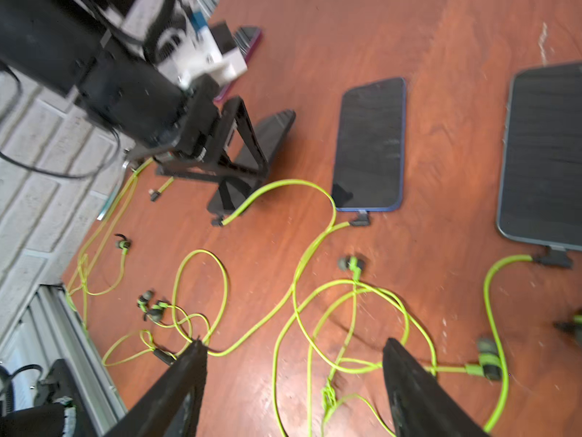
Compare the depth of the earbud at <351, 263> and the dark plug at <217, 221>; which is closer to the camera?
earbud

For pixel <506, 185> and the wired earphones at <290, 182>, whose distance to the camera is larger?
wired earphones at <290, 182>

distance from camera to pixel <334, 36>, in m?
0.338

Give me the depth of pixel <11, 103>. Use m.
0.418

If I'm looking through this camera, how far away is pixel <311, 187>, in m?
0.281

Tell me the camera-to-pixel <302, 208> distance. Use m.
0.278

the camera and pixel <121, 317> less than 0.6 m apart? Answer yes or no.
Yes.

